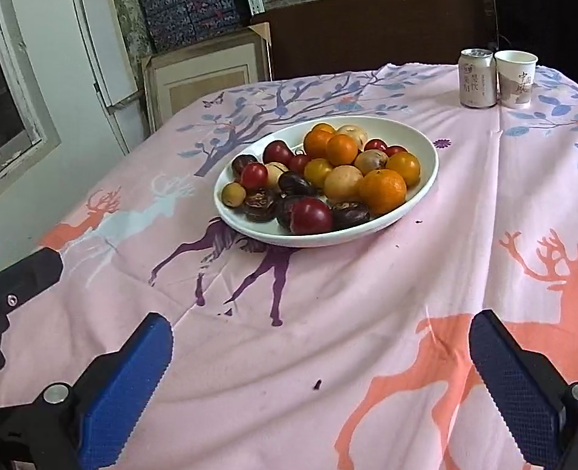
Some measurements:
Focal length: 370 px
> Could you estimate how far the pink tablecloth at (380, 343) is from the camera?
1) 24.5 centimeters
2) 15.7 centimeters
1)
> I wonder if the point at (139, 363) is further away from the camera than the point at (227, 50).
1) No
2) Yes
1)
> Find the depth of the point at (278, 389).
1) 38.3 centimeters
2) 24.2 centimeters
2)
> At what distance from the camera does the point at (310, 242) appear?
1) 32.3 centimeters
2) 16.8 centimeters
1)
> the point at (474, 289) vs the point at (247, 152), which is further away
1) the point at (247, 152)
2) the point at (474, 289)
1)
> What's the camera's distance to the point at (526, 442)?
1) 1.5 centimeters
2) 2.4 centimeters
3) 3.9 centimeters
4) 6.3 centimeters
4)
> need distance the pink tablecloth at (380, 343) to the point at (310, 242)
1) 3.2 centimeters
2) 11.3 centimeters
3) 4.8 centimeters
4) 7.4 centimeters
2)
